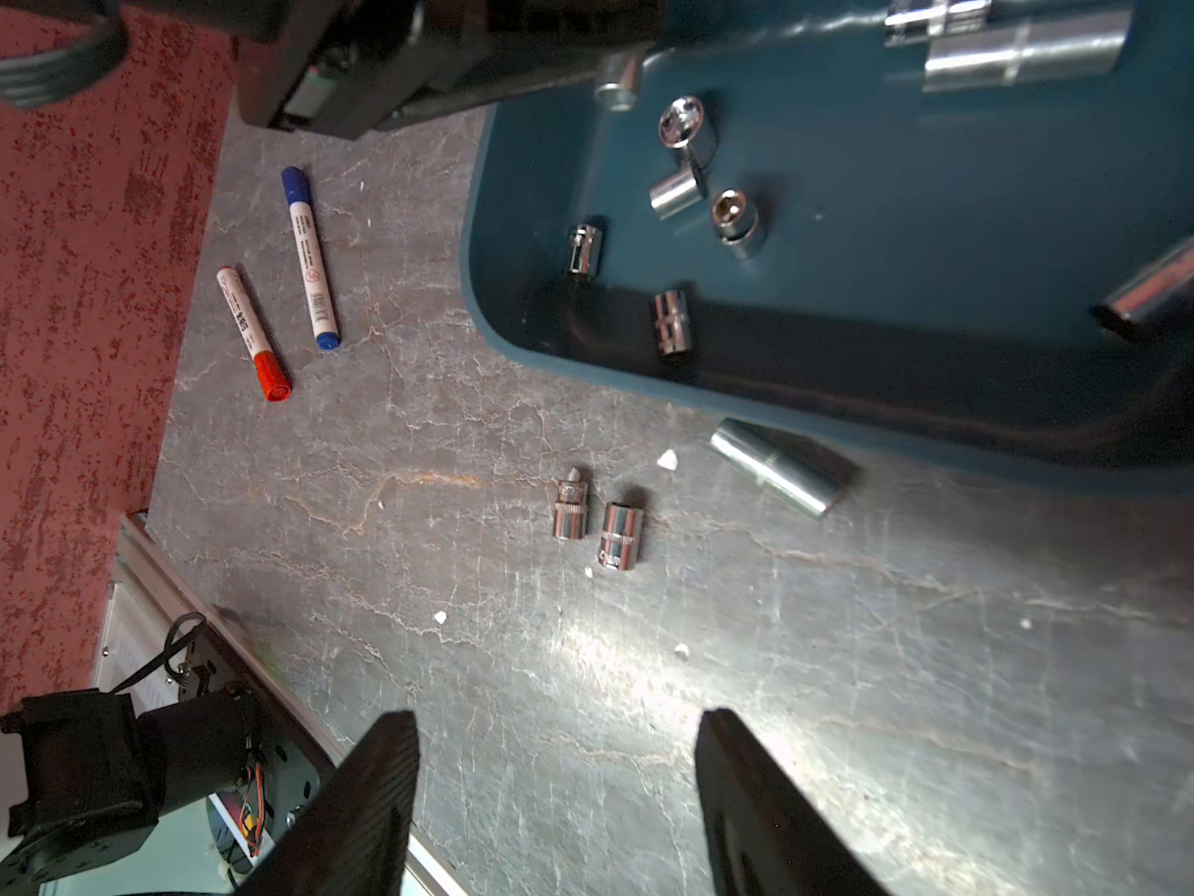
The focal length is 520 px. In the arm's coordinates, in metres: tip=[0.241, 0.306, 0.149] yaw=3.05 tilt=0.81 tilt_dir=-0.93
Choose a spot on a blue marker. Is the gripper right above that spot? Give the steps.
Blue marker: pixel (295, 183)
Going straight down, the gripper lands at: (744, 619)
Error right in the picture ~ -0.313 m
Error up in the picture ~ 0.267 m
Picture right, in the arm's axes = (cos(yaw), sin(yaw)) = (cos(3.05), sin(3.05)) = (-0.996, 0.091)
Picture up, in the arm's axes = (-sin(yaw), cos(yaw)) = (-0.091, -0.996)
Move = error right * picture right + error up * picture up = -0.313 * (-0.996, 0.091) + 0.267 * (-0.091, -0.996) = (0.287, -0.294) m
New position = tip + move = (0.241, 0.306) + (0.287, -0.294) = (0.528, 0.012) m
Distance to move = sqrt(0.287**2 + (-0.294)**2) = 0.411 m
Lined up (within 0.02 m)? 0.411 >= 0.02, so no
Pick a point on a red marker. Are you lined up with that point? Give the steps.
Red marker: pixel (270, 374)
Going straight down, the gripper lands at: (744, 619)
Error right in the picture ~ -0.337 m
Error up in the picture ~ 0.133 m
Picture right, in the arm's axes = (cos(yaw), sin(yaw)) = (cos(3.05), sin(3.05)) = (-0.996, 0.091)
Picture up, in the arm's axes = (-sin(yaw), cos(yaw)) = (-0.091, -0.996)
Move = error right * picture right + error up * picture up = -0.337 * (-0.996, 0.091) + 0.133 * (-0.091, -0.996) = (0.324, -0.163) m
New position = tip + move = (0.241, 0.306) + (0.324, -0.163) = (0.565, 0.143) m
Distance to move = sqrt(0.324**2 + (-0.163)**2) = 0.363 m
Lined up (within 0.02 m)? 0.363 >= 0.02, so no
